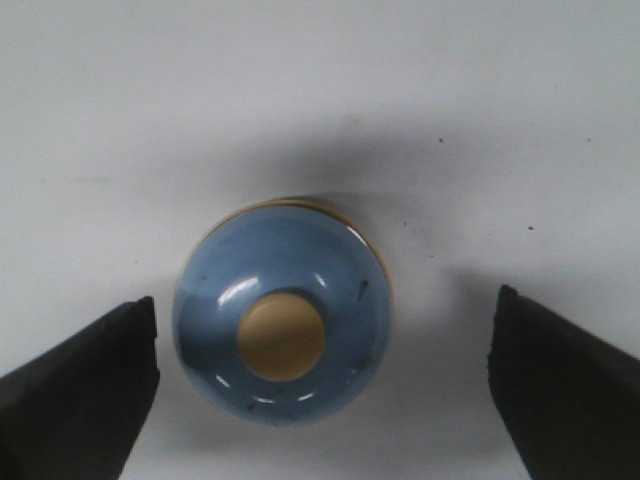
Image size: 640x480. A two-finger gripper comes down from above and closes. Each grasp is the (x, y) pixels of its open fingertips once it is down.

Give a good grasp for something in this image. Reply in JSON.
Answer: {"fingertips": [[147, 278], [421, 336]]}

